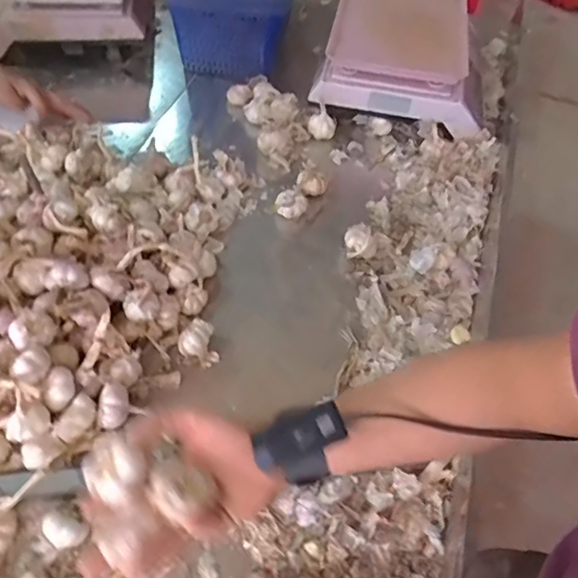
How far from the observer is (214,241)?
724mm

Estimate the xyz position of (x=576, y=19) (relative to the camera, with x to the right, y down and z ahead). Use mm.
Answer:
(634, -595, 1158)

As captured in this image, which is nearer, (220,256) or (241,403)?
(241,403)

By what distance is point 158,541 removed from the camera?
1.178ft

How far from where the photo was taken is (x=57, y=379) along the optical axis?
54.7 cm

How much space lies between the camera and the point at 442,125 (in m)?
0.77

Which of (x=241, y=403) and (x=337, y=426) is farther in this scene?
(x=241, y=403)

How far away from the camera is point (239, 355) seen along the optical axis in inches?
24.99

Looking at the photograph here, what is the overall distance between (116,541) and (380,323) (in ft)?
1.32

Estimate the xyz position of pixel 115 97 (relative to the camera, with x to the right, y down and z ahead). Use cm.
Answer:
(-29.8, -32.9, 90.6)

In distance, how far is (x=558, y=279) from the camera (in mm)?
1416

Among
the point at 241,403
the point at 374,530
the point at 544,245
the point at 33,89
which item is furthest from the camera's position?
the point at 544,245

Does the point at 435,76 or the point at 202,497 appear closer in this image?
the point at 202,497

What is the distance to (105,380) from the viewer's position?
57.4 cm

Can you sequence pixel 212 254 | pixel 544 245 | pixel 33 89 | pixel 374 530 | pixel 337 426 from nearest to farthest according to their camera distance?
pixel 337 426 < pixel 374 530 < pixel 212 254 < pixel 33 89 < pixel 544 245

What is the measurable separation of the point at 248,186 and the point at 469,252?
32.2 cm

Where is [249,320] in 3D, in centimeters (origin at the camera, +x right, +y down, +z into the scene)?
(-4.9, 3.9, 66.0)

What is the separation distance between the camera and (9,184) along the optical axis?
0.73 m

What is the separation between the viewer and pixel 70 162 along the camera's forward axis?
736mm

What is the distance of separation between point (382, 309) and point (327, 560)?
29.5 cm

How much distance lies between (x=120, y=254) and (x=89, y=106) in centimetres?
40.1

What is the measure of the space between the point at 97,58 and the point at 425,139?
58.2 centimetres

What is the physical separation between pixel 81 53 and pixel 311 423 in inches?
32.28
